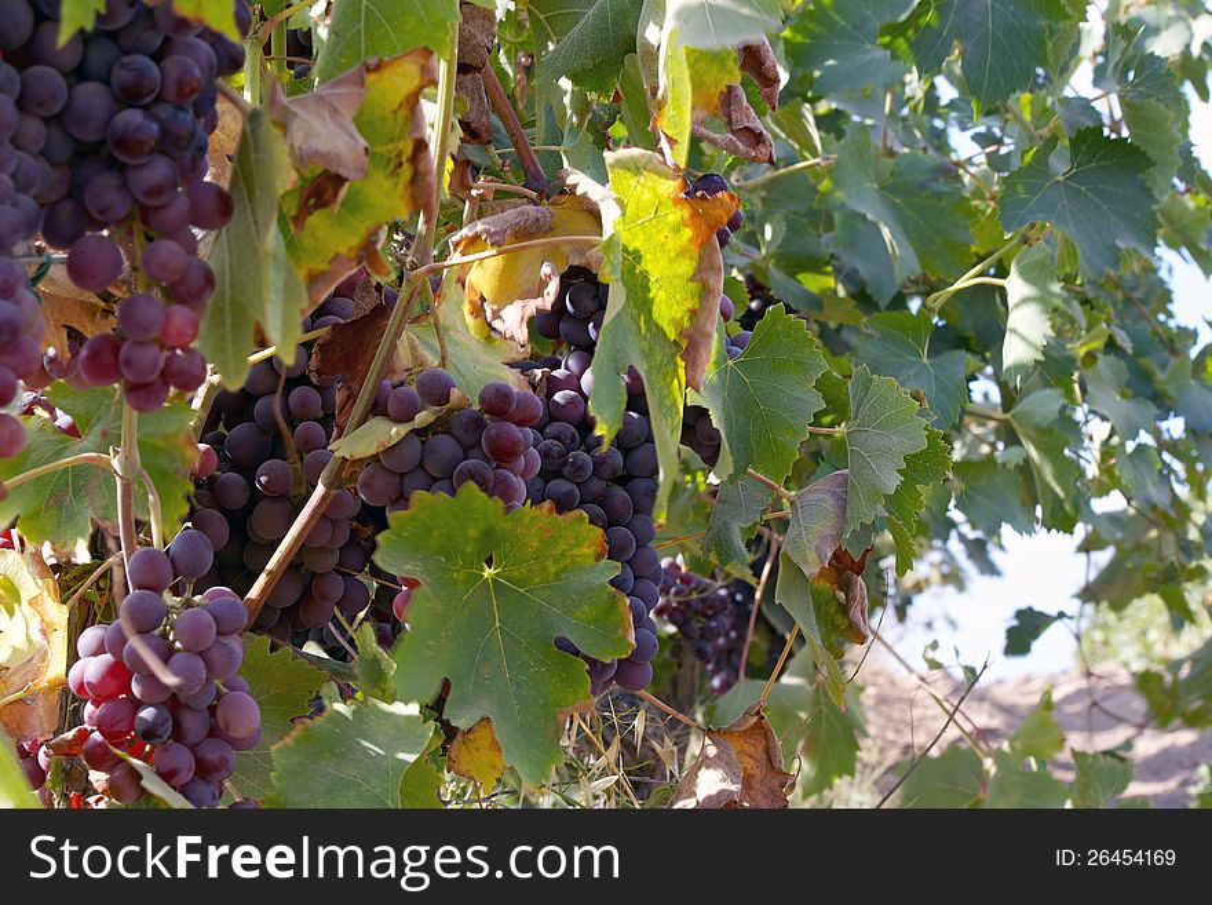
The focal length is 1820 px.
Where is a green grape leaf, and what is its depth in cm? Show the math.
Position in the image: (653, 295)
Opposite edges: (656, 515), (661, 160)
Size in the image = √((661 − 656)² + (515 − 160)²) = 355 px
Actual size ≈ 15.6 cm
Depth = focal length × actual size / size in the image = 1820 × 15.6 / 355 = 80.0 cm
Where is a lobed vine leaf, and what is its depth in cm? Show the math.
Position in the image: (502, 616)
Opposite edges: (455, 497), (557, 759)
Size in the image = √((557 − 455)² + (759 − 497)²) = 281 px
Actual size ≈ 12.6 cm
Depth = focal length × actual size / size in the image = 1820 × 12.6 / 281 = 81.6 cm
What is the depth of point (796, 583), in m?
1.00
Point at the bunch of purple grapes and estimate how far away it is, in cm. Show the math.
Position in the image: (278, 489)
Opposite edges: (270, 360), (295, 643)
Size in the image = √((295 − 270)² + (643 − 360)²) = 284 px
Actual size ≈ 13.9 cm
Depth = focal length × actual size / size in the image = 1820 × 13.9 / 284 = 89.1 cm
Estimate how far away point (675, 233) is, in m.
0.81
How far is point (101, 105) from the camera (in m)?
0.65
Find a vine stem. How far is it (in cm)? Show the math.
Position in the image: (376, 361)
Opposite edges: (248, 621), (455, 26)
Size in the image = √((455 − 248)² + (621 − 26)²) = 630 px
Actual size ≈ 28.8 cm
Depth = focal length × actual size / size in the image = 1820 × 28.8 / 630 = 83.2 cm
